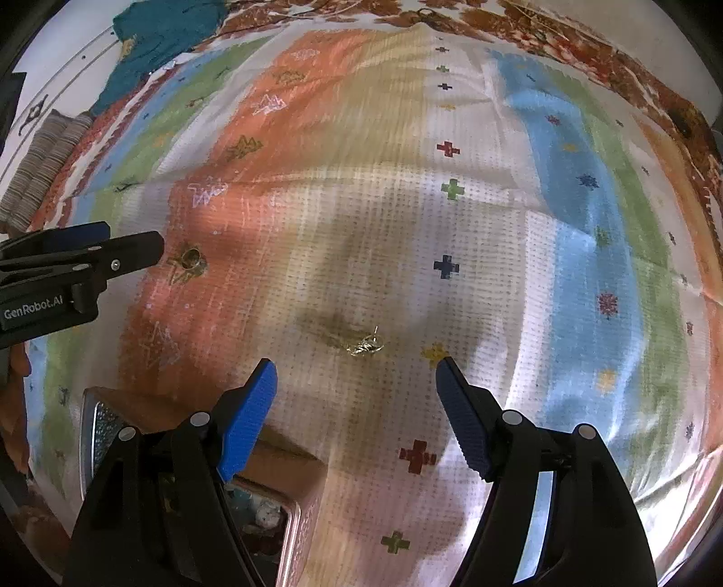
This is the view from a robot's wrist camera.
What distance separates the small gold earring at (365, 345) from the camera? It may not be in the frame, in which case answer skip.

16.0 cm

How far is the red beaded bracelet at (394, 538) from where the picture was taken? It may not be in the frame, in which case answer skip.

skip

